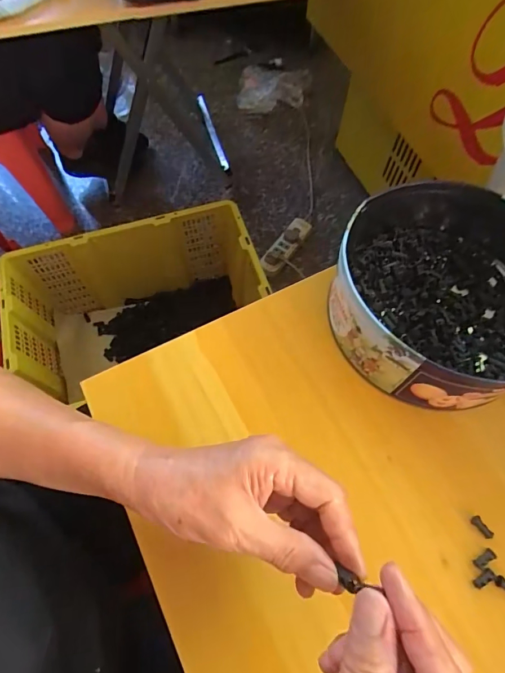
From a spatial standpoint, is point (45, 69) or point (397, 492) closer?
point (397, 492)

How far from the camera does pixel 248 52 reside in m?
1.30

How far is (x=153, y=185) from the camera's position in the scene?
1.20 m

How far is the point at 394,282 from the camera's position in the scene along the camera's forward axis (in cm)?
37.5

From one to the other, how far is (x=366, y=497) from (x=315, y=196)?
1.01 m

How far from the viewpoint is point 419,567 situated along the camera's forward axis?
29.6 cm

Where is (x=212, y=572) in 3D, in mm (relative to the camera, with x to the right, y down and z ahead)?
(-31, 182, 306)

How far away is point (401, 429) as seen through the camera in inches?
13.22

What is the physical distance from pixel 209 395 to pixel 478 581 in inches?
9.72

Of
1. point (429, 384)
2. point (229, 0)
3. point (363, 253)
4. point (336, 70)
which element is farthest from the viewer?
point (336, 70)

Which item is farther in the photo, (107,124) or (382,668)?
(107,124)

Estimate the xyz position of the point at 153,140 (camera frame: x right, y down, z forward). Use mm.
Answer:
(-297, -591, 1187)

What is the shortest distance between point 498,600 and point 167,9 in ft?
2.70

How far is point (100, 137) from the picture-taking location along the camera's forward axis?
1149 millimetres

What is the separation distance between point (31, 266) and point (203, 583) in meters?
0.71

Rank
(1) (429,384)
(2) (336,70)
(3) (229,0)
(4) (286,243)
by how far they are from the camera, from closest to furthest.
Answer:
(1) (429,384)
(3) (229,0)
(4) (286,243)
(2) (336,70)

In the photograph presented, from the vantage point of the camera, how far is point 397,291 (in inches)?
14.75

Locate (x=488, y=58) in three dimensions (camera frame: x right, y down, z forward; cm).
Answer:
(33.3, -39.3, 56.0)

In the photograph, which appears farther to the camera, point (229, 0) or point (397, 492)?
point (229, 0)

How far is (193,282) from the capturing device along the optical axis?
1003 millimetres

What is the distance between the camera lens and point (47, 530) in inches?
13.75

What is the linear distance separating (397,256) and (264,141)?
1.00 meters

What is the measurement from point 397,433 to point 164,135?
1161 mm
